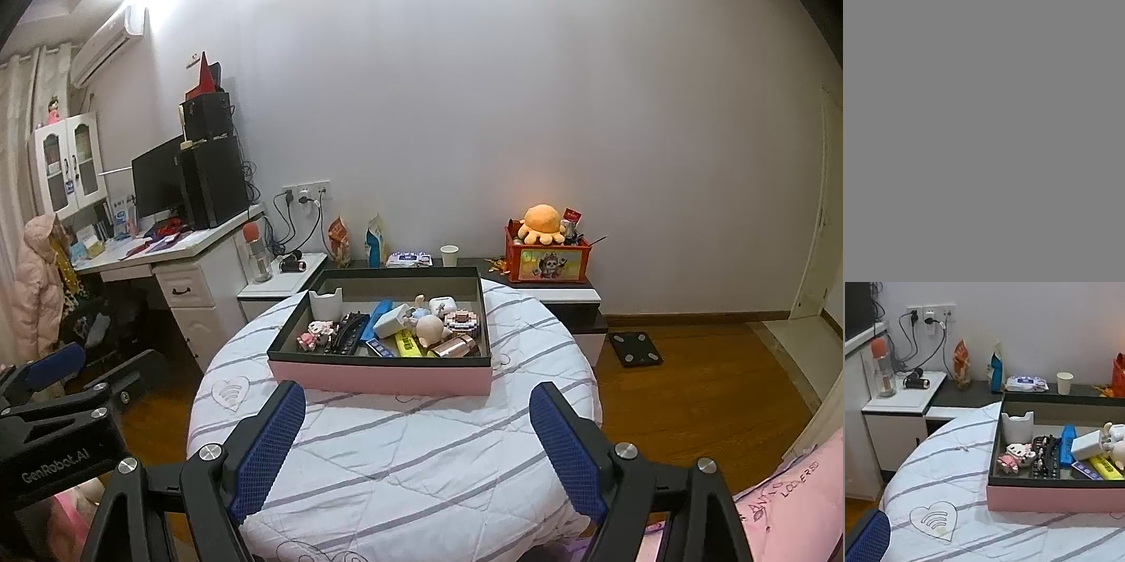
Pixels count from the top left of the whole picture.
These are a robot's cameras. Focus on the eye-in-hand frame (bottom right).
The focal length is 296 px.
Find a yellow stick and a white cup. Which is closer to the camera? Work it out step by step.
Yellow stick: pixel (1105, 468), depth ≈ 43.2 cm
White cup: pixel (1017, 424), depth ≈ 48.1 cm
Compare the depths: 43.2 < 48.1
Answer: yellow stick
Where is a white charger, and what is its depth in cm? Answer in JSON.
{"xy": [1088, 446], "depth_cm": 44.6}
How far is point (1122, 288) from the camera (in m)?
1.184
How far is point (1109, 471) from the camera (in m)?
0.424
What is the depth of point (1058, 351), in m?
1.381
